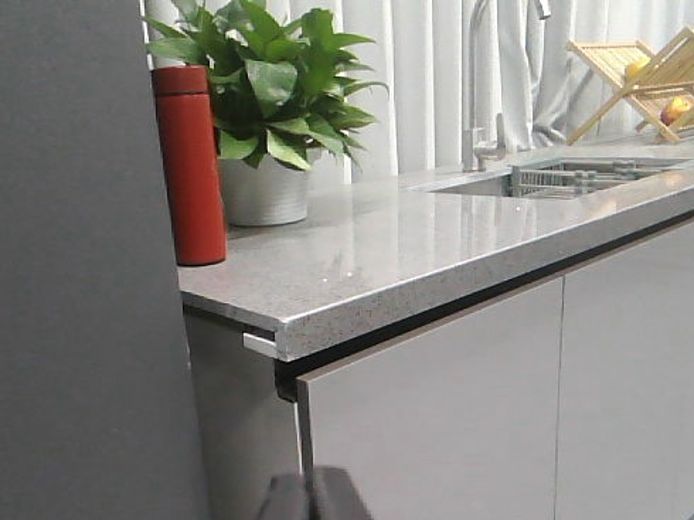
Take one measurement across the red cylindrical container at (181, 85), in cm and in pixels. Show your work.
Physical size ≈ 23.2 cm
Edge pixels: (178, 67), (203, 263)
Apparent size = √((203 - 178)² + (263 - 67)²) = 198 px
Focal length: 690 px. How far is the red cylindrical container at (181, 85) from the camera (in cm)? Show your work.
Depth = focal length · physical size / apparent size = 690 · 23.2 / 198 = 80.8 cm
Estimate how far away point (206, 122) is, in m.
0.826
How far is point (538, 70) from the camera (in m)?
1.889
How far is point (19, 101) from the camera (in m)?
0.465
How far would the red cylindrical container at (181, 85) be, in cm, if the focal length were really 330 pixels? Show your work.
Depth = focal length · physical size / apparent size = 330 · 23.2 / 198 = 38.7 cm
